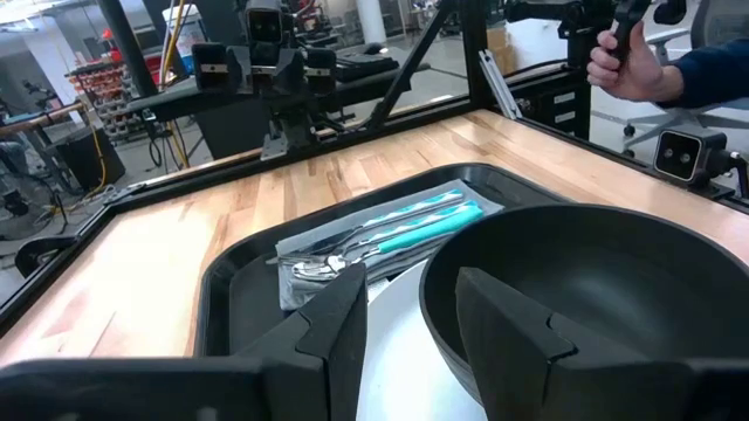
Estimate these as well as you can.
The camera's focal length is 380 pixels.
Prompt: Would moving the gripper 20 centimeters in its pointing direction leave it still before the black bowl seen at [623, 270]?
Response: No.

Prompt: gripper to the black bowl: go left or go right?
Response: Right.

